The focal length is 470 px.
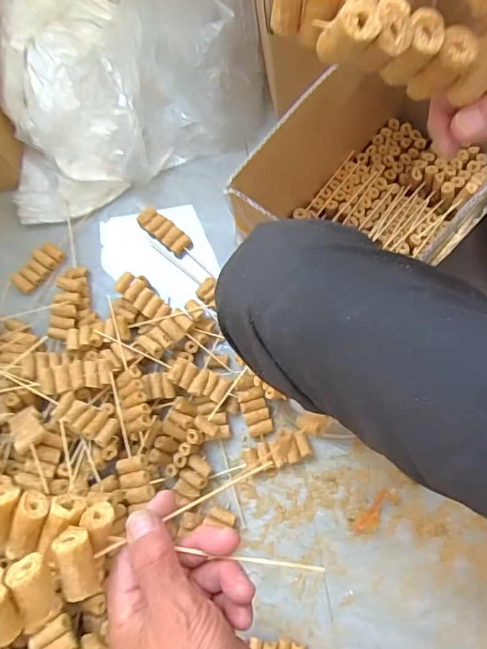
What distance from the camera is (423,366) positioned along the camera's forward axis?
0.903 ft

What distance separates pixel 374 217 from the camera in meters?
0.680

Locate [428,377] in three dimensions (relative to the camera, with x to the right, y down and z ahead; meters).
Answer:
(0.111, 0.031, 0.274)

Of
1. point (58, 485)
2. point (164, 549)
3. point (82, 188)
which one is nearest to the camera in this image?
point (164, 549)

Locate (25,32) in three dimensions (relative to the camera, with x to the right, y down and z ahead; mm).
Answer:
(-339, -463, 758)

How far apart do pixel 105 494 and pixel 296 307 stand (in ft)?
1.479

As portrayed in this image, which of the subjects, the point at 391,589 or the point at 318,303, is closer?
the point at 318,303

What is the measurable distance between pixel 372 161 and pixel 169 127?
403 millimetres

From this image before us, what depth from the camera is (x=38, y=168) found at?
825 mm

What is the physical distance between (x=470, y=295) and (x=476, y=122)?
0.476ft

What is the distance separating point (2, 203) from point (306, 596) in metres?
0.794

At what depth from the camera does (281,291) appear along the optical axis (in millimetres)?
293

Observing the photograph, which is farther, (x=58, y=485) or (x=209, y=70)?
(x=209, y=70)

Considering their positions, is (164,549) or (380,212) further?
(380,212)

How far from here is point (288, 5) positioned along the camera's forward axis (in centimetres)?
24.8

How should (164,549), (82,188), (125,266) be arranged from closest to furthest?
(164,549) → (82,188) → (125,266)

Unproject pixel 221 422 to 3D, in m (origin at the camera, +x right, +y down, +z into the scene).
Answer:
(-0.029, 0.143, 0.720)

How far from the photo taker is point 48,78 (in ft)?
2.494

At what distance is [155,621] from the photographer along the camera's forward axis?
25.6 centimetres

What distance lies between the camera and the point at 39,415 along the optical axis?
2.269 ft

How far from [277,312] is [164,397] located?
46.6cm

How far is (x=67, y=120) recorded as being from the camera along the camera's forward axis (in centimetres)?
74.0

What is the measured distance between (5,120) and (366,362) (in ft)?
2.487
